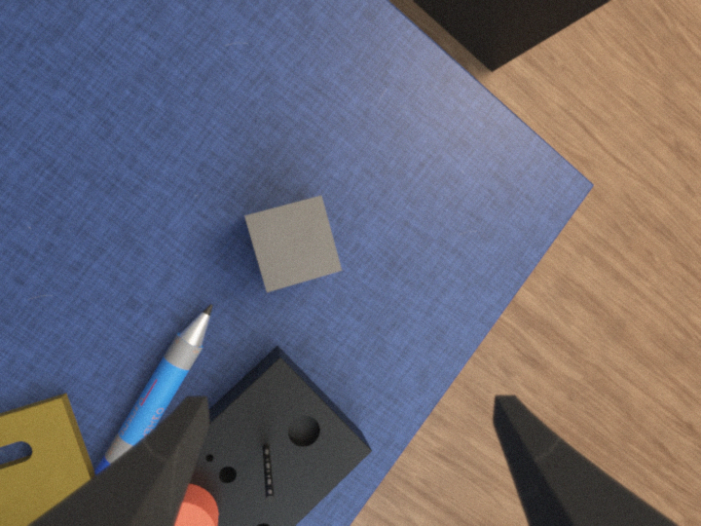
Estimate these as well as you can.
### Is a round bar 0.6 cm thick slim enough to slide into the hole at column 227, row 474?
Yes.

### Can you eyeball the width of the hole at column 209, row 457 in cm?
0.5

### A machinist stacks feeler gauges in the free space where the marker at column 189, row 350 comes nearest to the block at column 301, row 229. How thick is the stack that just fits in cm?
3.7

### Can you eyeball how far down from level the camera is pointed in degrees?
78

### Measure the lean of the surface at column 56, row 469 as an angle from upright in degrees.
90

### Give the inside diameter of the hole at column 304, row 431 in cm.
2.1

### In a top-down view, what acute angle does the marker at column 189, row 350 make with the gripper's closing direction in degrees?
58

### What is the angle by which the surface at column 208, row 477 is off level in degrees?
0

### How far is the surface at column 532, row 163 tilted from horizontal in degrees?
0

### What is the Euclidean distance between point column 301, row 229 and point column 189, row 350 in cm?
10.9

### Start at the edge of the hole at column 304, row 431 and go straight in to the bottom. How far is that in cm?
1.0

